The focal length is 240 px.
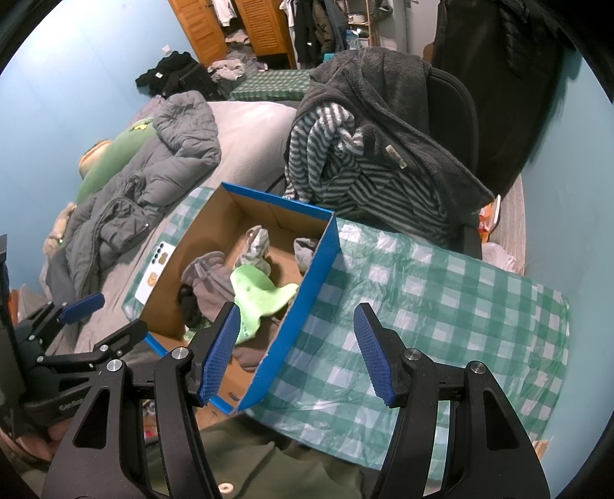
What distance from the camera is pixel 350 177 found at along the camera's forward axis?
59.0 cm

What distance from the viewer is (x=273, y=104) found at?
1.18 meters

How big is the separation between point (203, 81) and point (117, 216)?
143.7cm

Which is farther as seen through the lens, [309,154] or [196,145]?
[196,145]

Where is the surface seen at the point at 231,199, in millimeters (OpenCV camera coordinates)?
(-130, -97, 447)

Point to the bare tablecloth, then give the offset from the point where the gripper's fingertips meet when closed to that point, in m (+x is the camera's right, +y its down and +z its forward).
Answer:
[441, 307], offset (0.238, 0.061, 0.202)

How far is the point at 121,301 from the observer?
2.654ft

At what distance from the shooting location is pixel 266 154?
1.07m

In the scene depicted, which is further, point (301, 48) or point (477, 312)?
point (301, 48)

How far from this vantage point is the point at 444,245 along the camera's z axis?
23.23 inches

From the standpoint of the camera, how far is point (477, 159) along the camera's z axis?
36.8 cm

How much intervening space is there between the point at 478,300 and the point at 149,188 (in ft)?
3.96

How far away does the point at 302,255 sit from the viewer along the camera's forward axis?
381mm

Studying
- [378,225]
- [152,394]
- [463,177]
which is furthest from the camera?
[378,225]

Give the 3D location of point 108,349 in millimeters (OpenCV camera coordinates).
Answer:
(-132, 70, 114)

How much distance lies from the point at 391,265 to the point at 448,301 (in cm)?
12.2

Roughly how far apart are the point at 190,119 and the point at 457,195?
1.29 m

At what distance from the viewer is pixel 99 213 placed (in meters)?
0.81
